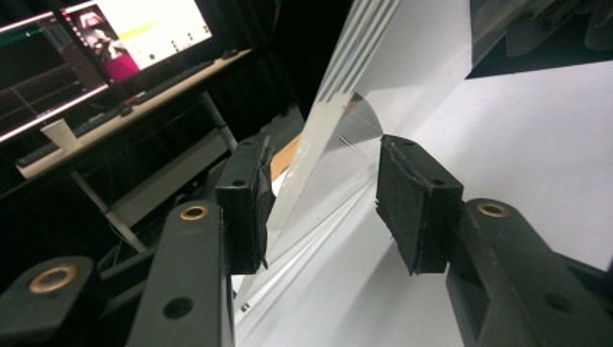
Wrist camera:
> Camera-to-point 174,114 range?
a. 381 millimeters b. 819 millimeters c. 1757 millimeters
c
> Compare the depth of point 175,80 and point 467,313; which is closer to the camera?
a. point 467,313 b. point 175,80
a
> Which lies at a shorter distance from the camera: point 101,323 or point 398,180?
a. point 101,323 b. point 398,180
a
